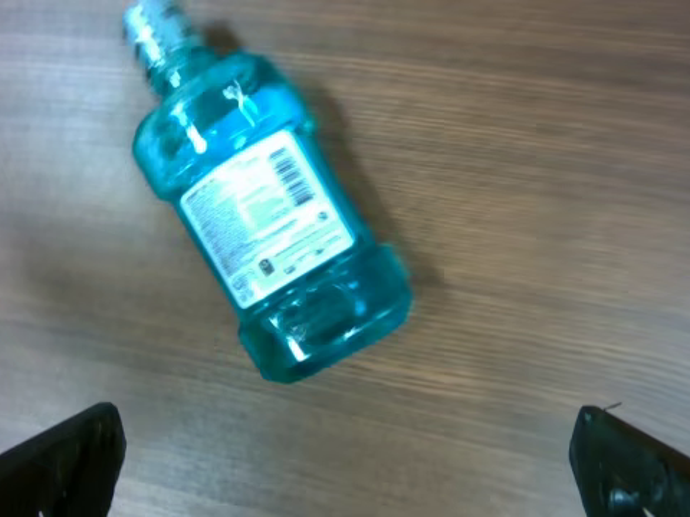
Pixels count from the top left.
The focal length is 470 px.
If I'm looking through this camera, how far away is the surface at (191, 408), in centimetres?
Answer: 24.5 centimetres
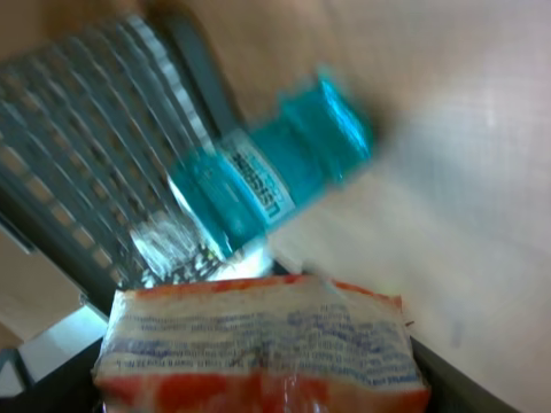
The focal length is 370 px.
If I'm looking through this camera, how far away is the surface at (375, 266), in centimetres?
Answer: 41.0 centimetres
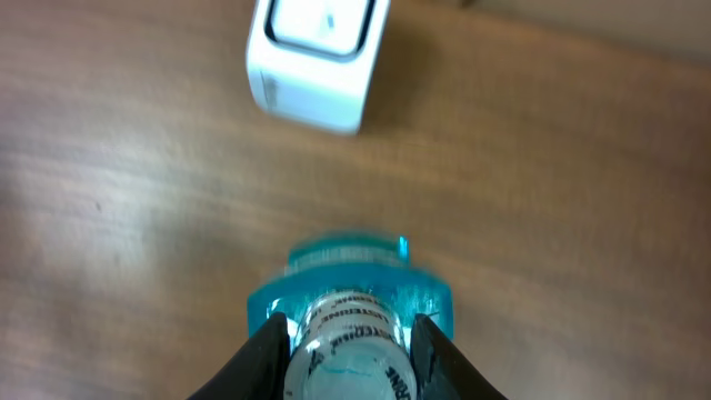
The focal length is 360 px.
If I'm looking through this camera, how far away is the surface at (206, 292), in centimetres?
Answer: 27.0 centimetres
